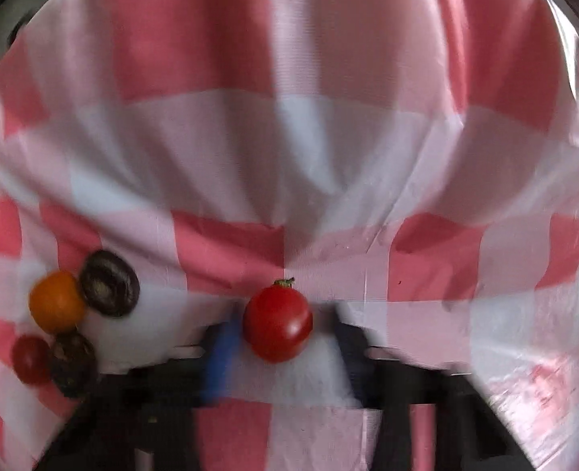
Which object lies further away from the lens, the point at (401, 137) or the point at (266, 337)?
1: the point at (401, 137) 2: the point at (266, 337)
2: the point at (266, 337)
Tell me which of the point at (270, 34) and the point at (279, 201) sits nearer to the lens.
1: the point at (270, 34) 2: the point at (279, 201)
1: the point at (270, 34)
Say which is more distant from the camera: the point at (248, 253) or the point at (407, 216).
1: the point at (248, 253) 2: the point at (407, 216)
1: the point at (248, 253)
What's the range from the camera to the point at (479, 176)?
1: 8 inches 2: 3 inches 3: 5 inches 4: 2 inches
2: 3 inches
